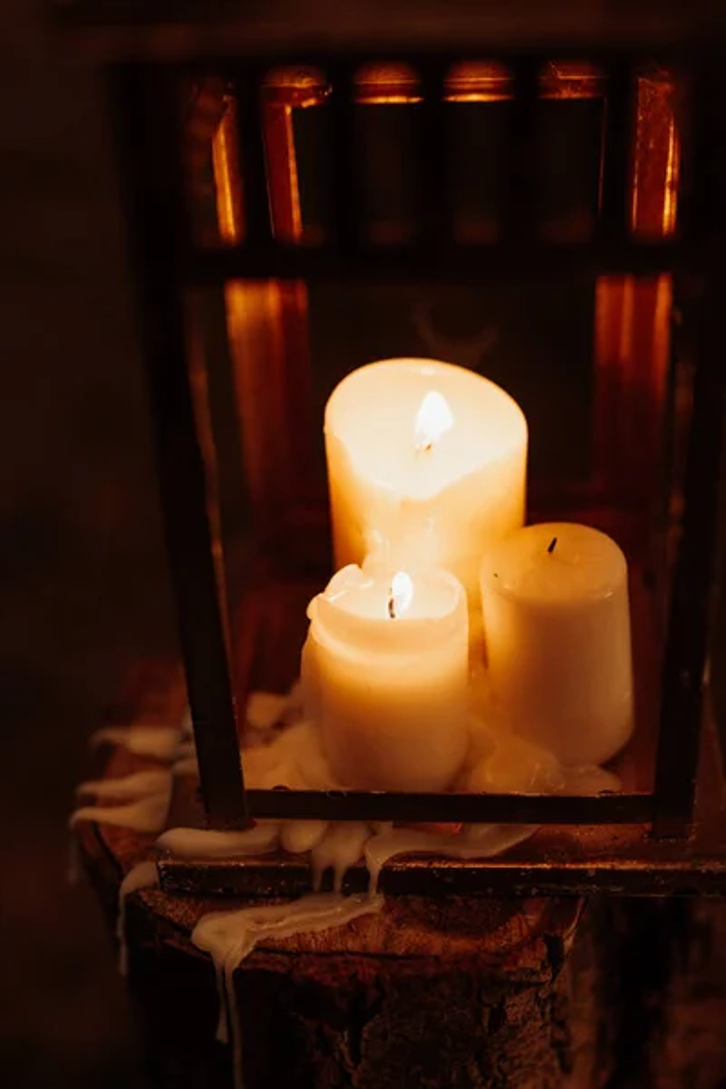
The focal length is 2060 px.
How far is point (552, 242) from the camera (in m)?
0.772
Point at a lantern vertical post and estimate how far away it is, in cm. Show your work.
Position in the image: (176, 423)
Opposite edges: (138, 64), (225, 826)
Size in the image = sqrt((225 - 138)^2 + (826 - 64)^2) = 767 px
True size ≈ 30.5 cm
Distance from the camera = focal length * true size / size in the image = 2060 * 30.5 / 767 = 81.9 cm
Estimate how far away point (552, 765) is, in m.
0.953
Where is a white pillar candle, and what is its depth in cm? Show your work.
Position in the image: (559, 639)
Opposite edges: (543, 525), (579, 763)
Size in the image = sqrt((579 - 543)^2 + (763 - 525)^2) = 241 px
True size ≈ 10.9 cm
Distance from the camera = focal length * true size / size in the image = 2060 * 10.9 / 241 = 93.2 cm
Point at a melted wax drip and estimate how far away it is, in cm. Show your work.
Position in the image: (124, 892)
Opposite edges: (118, 970), (142, 863)
Size in the image = sqrt((142 - 118)^2 + (970 - 863)^2) = 110 px
True size ≈ 5.2 cm
Distance from the camera = focal length * true size / size in the image = 2060 * 5.2 / 110 = 97.4 cm
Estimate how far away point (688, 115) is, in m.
0.754
